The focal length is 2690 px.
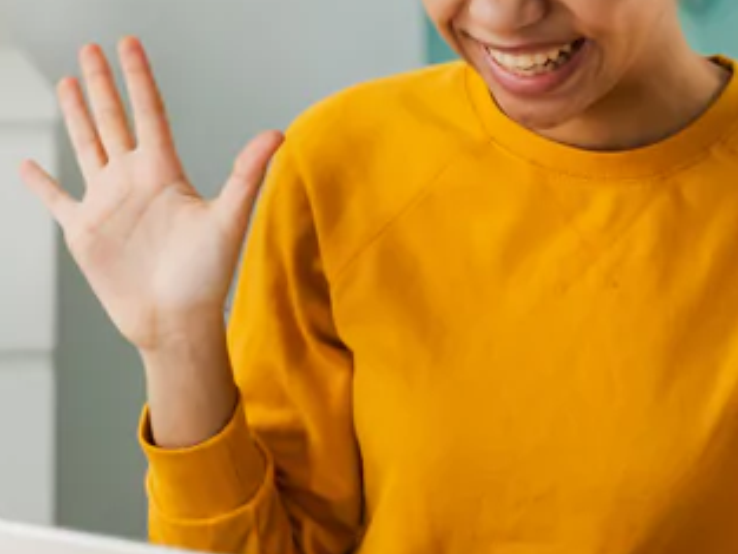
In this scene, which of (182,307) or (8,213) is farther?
(8,213)

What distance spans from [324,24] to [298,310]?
5.18 ft

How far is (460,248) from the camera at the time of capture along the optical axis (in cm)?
163

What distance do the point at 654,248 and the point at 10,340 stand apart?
1.25 metres

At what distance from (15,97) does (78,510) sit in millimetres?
758

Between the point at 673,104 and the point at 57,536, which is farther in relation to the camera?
the point at 673,104

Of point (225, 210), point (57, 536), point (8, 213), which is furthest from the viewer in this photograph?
point (8, 213)

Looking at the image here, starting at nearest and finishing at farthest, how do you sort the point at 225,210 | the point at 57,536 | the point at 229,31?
the point at 57,536, the point at 225,210, the point at 229,31

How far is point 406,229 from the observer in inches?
64.6

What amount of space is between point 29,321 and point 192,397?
1222mm

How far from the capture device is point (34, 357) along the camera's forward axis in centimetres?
274

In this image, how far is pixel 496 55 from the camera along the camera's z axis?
5.05ft

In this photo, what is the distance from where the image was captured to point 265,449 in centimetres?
163

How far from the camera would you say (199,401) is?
1525 millimetres

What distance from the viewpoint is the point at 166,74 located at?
318 cm

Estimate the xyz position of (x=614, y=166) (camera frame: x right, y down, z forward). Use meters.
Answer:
(0.15, -0.07, 1.61)

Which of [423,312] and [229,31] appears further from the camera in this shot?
[229,31]

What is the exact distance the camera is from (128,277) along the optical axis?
1.49m

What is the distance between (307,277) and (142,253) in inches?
7.2

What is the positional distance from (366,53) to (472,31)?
5.54ft

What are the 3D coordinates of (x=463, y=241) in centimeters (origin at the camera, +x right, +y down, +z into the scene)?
(6, -2, 163)

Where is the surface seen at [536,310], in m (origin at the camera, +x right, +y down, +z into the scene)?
(0.10, 0.02, 1.61)

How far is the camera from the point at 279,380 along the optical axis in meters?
1.65
